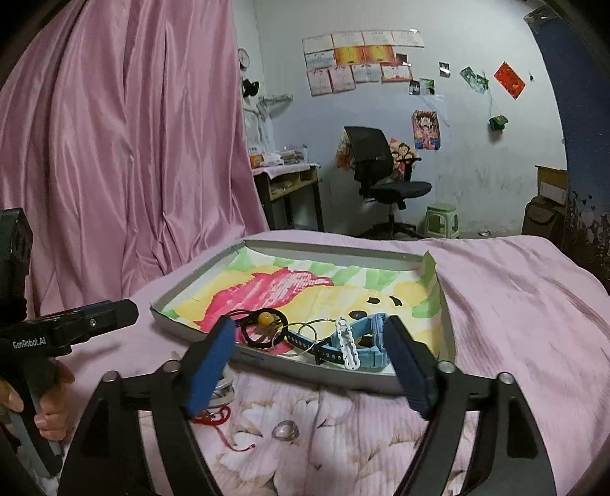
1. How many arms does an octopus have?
Eight arms
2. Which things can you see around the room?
I can see a shallow tray holding small items, a pink curtain, an office chair, a desk, a stool and papers on the wall.
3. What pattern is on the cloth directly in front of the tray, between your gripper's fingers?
Large pale flowers
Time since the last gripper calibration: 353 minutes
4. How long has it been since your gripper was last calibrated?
It has been 353 minutes since my gripper was last calibrated.
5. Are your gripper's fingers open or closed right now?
Open
6. How much distance separates the camera from the desk at (290, 183)?
It's about 56.3 inches away.
7. depth from camera for the point at (225, 385)
Around 6.7 inches.
